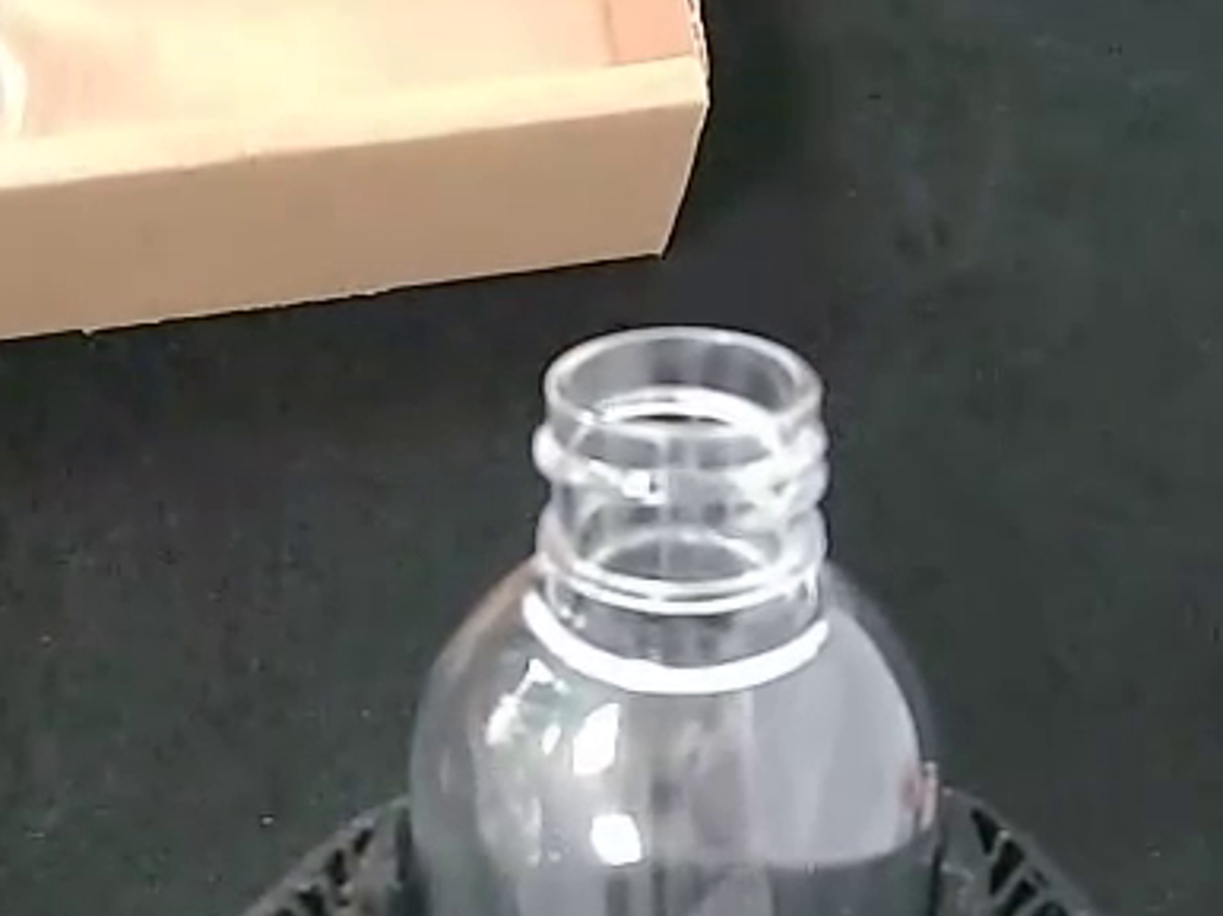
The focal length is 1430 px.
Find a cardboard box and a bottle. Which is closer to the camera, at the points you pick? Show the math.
Cardboard box: pixel (350, 141), depth ≈ 21.2 cm
Bottle: pixel (673, 797), depth ≈ 11.0 cm
Depths: 11.0 < 21.2
Closer: bottle
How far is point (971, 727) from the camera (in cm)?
25.3
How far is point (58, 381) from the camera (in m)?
0.245
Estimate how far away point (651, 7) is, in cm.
23.2
